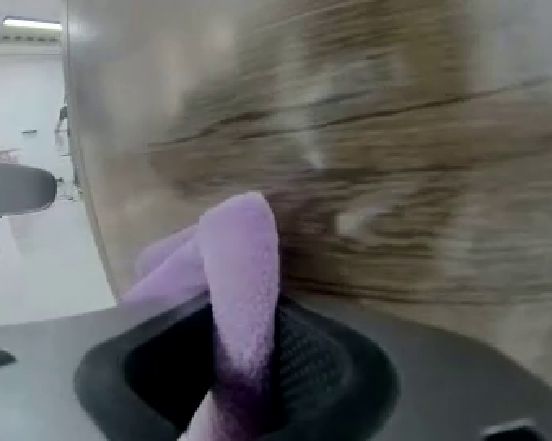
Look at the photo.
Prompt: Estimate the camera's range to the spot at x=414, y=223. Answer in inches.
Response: It's 3.3 in away.

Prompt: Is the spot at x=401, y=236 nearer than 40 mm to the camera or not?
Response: No

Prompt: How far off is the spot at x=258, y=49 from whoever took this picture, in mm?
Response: 81 mm from the camera.

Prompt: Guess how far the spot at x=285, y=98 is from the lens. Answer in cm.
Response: Roughly 8.5 cm.

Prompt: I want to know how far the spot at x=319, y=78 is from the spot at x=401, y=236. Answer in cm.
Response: They're about 6.4 cm apart.

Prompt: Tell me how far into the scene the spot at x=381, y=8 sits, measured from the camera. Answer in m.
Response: It's roughly 0.058 m from the lens.

